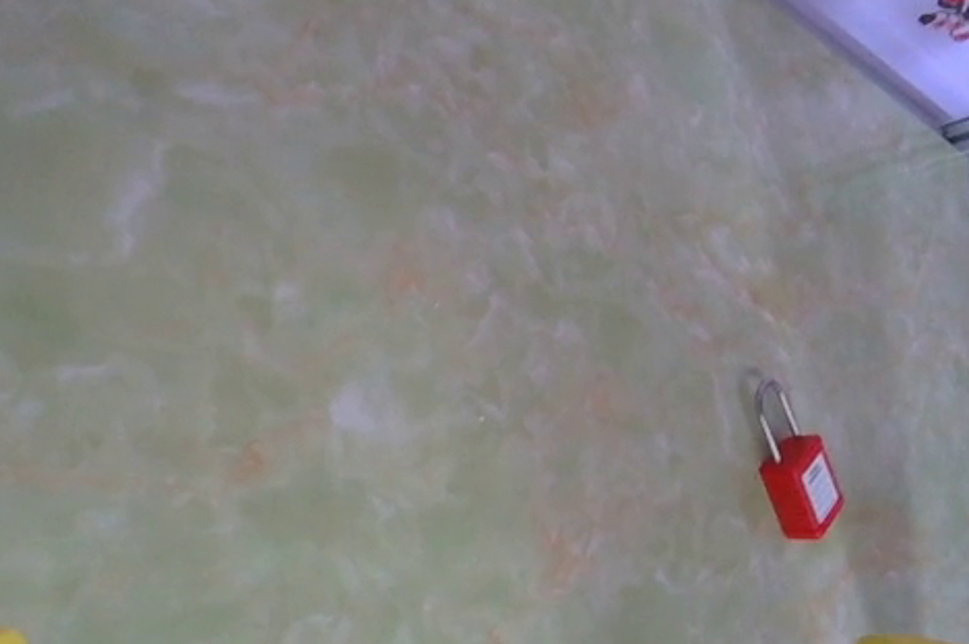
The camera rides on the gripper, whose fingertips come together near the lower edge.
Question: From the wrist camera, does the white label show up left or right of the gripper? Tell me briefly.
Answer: Right for the white label.

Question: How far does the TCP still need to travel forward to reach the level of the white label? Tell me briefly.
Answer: Something like 288 millimetres.

